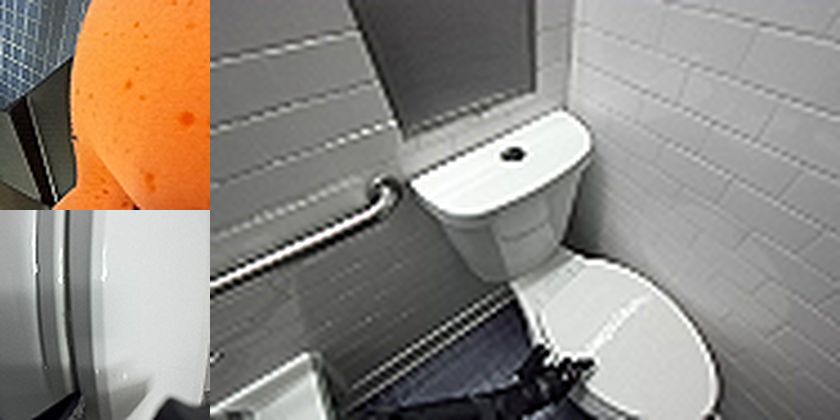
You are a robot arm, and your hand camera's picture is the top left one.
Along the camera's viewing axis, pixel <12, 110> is 47.7 cm out.
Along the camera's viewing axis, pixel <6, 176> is 51.7 cm out.
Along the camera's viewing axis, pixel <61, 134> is 43.4 cm out.
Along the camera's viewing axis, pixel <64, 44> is 70.2 cm out.
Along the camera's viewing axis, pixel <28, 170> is 46.3 cm out.
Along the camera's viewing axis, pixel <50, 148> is 46.5 cm out.
